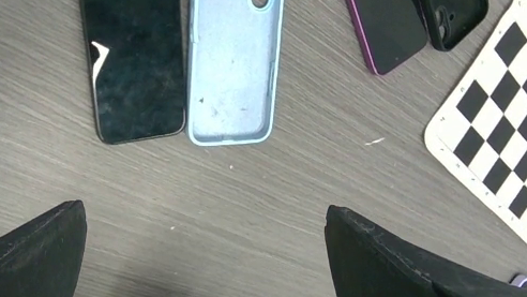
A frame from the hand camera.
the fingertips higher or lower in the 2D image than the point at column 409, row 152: lower
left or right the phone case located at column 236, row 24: right
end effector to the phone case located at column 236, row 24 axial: 0.233 m
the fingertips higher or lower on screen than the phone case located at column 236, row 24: lower
